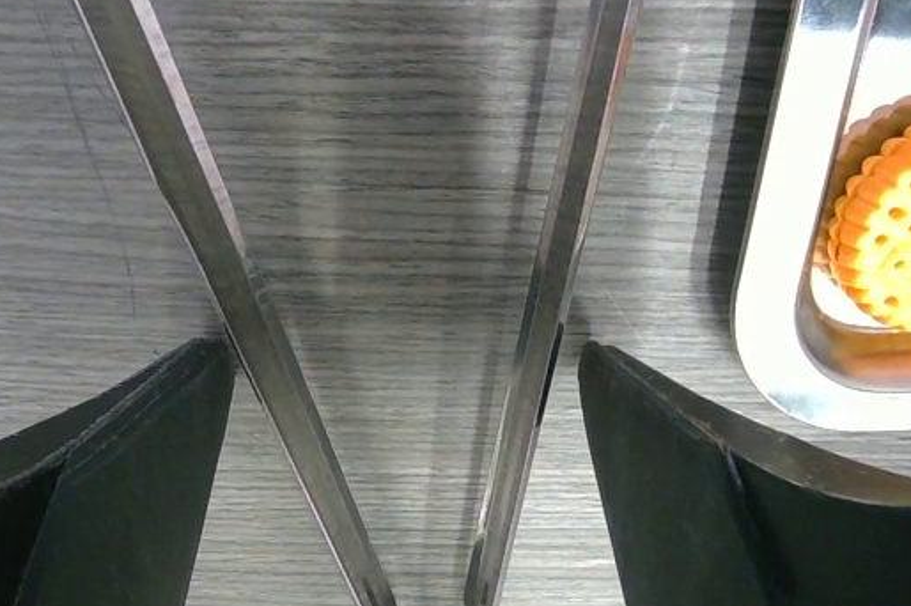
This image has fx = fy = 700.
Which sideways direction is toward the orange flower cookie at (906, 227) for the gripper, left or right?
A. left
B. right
B

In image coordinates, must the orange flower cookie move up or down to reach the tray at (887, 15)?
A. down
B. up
B

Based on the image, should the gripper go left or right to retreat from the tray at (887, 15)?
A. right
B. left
B

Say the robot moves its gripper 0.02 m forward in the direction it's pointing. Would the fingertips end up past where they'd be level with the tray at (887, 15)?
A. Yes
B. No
B

